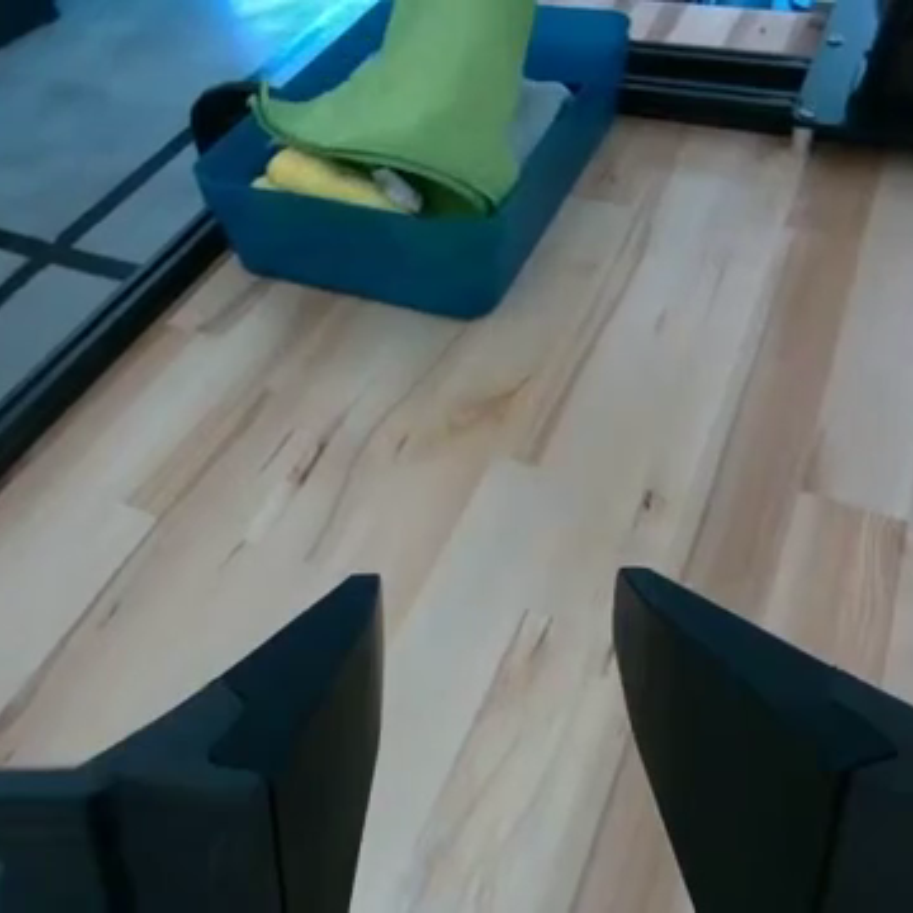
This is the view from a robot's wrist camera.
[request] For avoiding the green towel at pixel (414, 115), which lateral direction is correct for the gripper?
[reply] right
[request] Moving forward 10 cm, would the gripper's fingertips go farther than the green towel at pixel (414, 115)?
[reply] no
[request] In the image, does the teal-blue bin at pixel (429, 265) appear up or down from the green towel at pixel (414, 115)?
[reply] down
